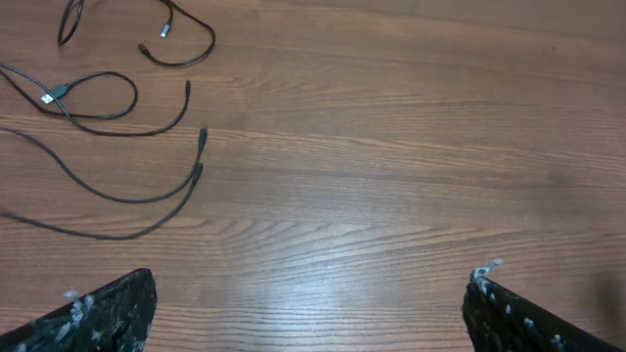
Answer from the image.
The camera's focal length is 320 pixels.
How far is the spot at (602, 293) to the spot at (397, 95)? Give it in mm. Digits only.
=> 469
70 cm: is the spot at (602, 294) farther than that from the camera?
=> No.
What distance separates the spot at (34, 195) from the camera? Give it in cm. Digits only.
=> 44.6
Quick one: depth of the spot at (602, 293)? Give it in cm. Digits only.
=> 49.3
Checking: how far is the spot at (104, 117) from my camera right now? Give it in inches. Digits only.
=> 20.3
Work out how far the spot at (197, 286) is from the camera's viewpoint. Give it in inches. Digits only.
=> 16.6
